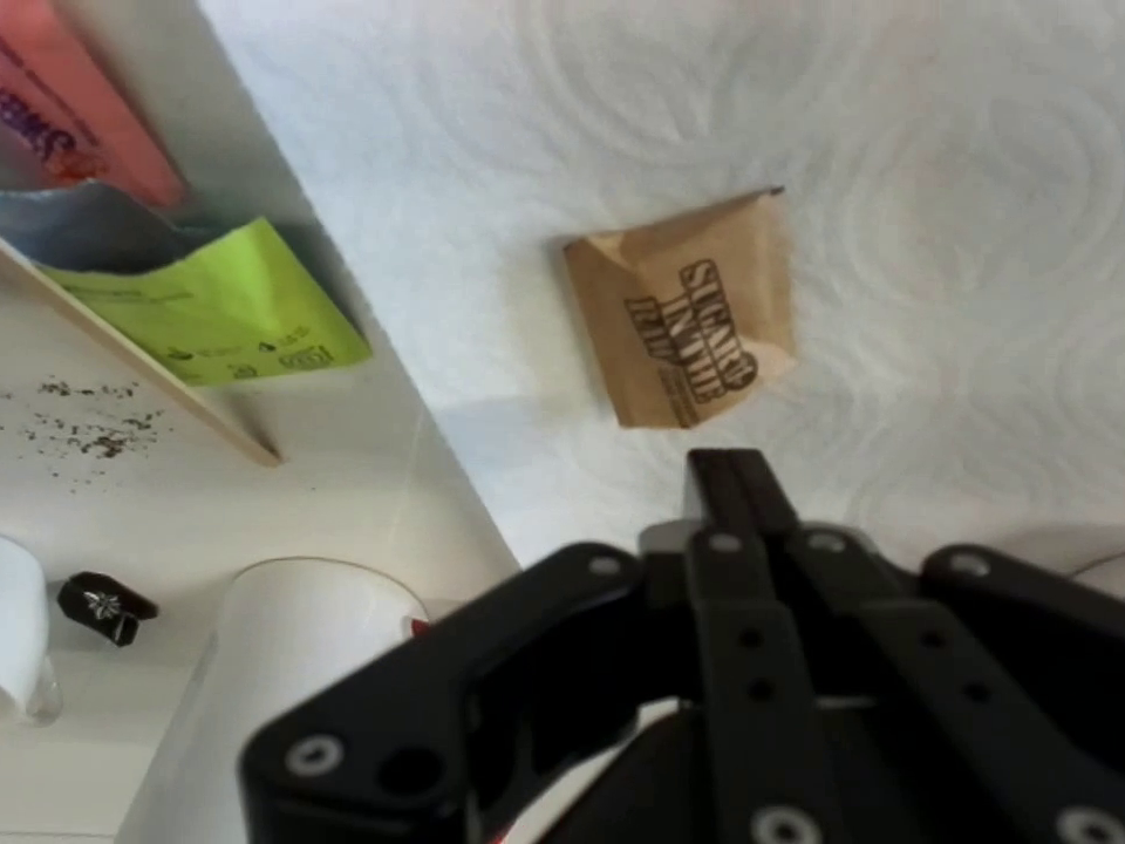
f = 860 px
object width the small brown paper packet seen at (677, 279): 44 mm
the paper towel seen at (1021, 148) z-depth: 165 mm
the small brown paper packet seen at (677, 279) to the paper towel seen at (1021, 148) straight line: 69 mm
